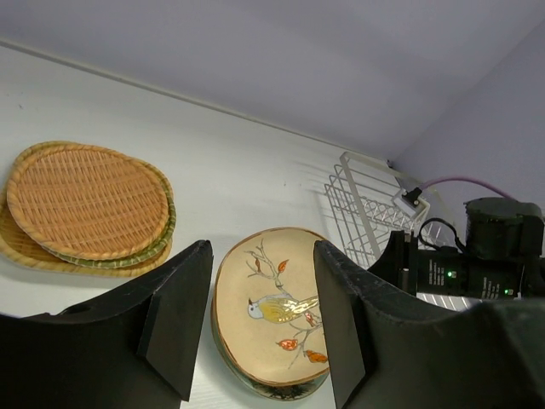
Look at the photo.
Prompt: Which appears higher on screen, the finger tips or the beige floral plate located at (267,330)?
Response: The finger tips

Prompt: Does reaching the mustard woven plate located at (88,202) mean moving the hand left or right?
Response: Left

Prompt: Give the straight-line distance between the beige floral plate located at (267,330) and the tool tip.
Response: Approximately 310 millimetres

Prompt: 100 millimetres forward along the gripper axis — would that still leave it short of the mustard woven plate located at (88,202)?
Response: Yes

